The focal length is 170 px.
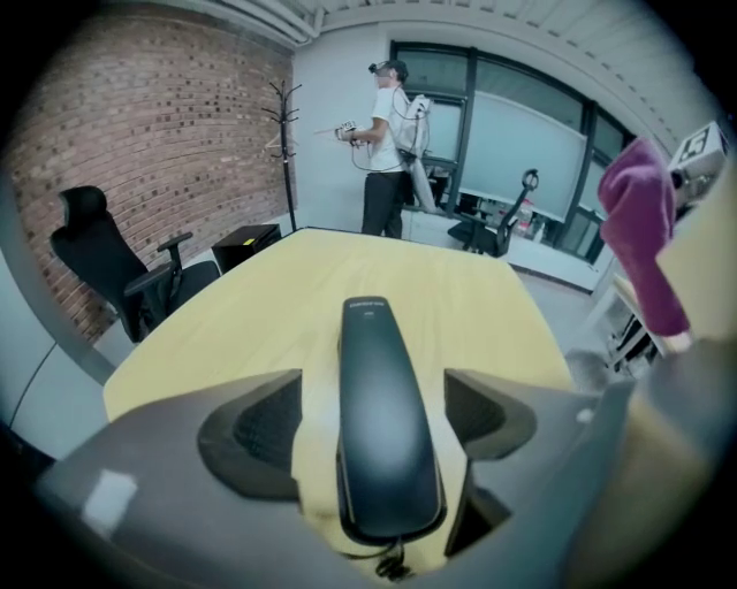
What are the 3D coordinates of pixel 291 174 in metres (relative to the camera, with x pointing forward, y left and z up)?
(1.946, 1.056, 1.525)

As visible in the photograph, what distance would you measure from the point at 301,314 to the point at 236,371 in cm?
10.5

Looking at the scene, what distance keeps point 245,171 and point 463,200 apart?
2.465m

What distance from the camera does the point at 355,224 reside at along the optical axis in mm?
2287

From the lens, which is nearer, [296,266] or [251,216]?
[296,266]

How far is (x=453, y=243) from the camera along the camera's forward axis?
2141mm

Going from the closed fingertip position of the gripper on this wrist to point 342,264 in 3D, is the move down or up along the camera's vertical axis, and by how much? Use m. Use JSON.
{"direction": "up", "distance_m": 0.104}

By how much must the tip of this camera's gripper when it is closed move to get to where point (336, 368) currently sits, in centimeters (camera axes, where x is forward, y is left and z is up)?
(5.5, 4.3, -2.8)

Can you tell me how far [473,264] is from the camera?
37.8 centimetres

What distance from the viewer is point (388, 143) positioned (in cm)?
98.4

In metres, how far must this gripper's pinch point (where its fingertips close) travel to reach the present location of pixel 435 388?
0.082

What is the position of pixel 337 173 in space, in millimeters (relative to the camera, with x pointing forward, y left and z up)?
(1899, 415, 1434)

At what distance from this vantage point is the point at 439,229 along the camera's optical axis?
83.69 inches

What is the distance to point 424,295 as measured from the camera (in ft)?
0.896

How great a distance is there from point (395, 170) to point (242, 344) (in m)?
1.330

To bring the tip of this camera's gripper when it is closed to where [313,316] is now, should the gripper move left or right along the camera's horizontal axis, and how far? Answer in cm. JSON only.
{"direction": "left", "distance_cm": 8.5}

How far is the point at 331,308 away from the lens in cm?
23.7

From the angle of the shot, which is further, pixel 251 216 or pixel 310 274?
pixel 251 216

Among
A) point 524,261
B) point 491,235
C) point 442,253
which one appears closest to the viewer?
point 442,253

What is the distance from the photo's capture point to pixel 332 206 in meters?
2.193

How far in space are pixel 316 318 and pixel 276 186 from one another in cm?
228.6

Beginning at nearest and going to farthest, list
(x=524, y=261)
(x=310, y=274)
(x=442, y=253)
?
(x=310, y=274) → (x=442, y=253) → (x=524, y=261)

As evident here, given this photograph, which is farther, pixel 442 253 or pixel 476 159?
pixel 476 159

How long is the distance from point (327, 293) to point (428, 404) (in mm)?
199

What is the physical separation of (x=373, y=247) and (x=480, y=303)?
267mm

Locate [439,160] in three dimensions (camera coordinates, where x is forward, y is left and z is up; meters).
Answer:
(1.710, -0.802, 1.526)

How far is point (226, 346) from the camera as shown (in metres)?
0.171
